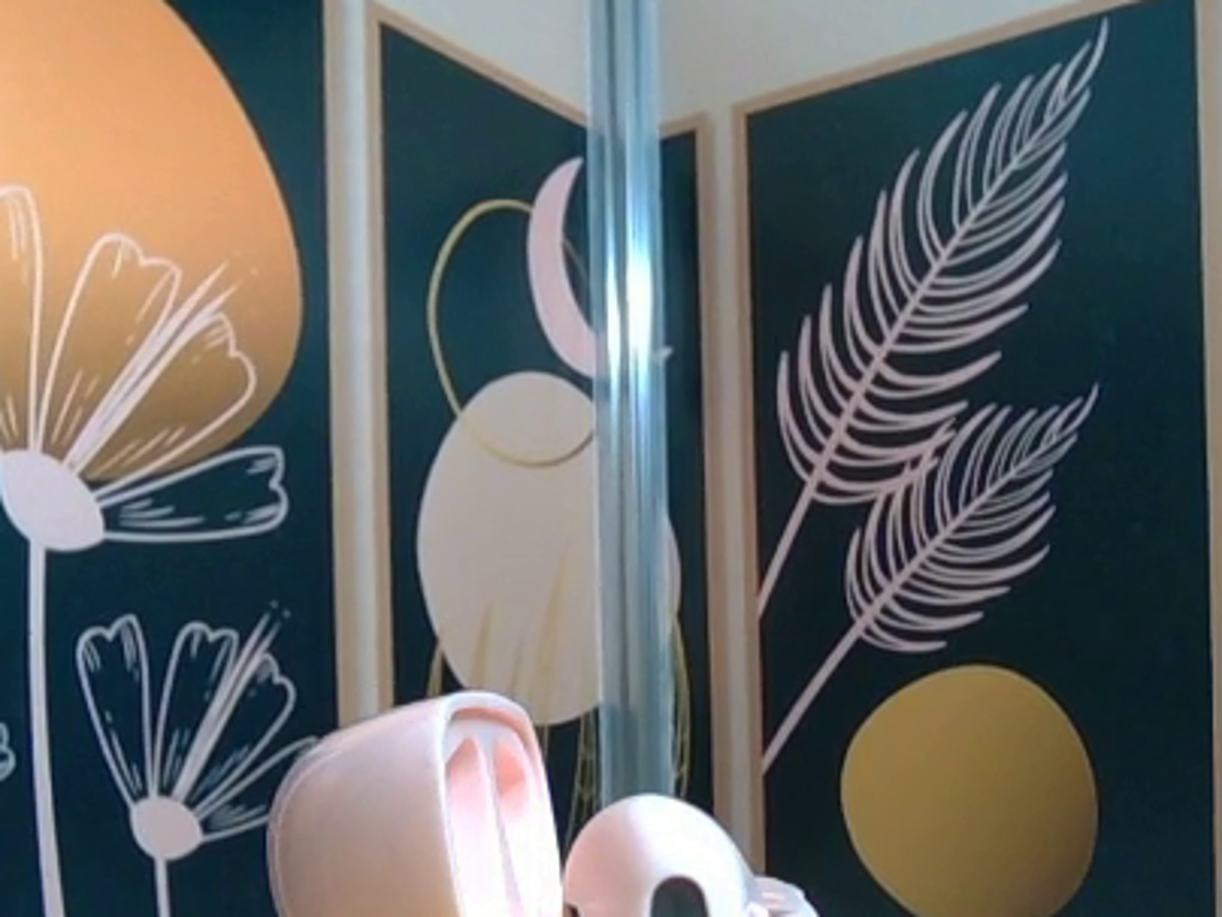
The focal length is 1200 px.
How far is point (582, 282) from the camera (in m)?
0.901
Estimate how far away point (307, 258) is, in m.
0.685
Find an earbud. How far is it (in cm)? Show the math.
Position in the image: (657, 879)
Edge pixels: (567, 876), (751, 876)
Size in pixels = 751 - 567 = 184 px
Actual size: about 1.2 cm
Distance from the camera = focal length * actual size / size in pixels = 1200 * 1.2 / 184 = 7.8 cm
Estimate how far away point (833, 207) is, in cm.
83.4
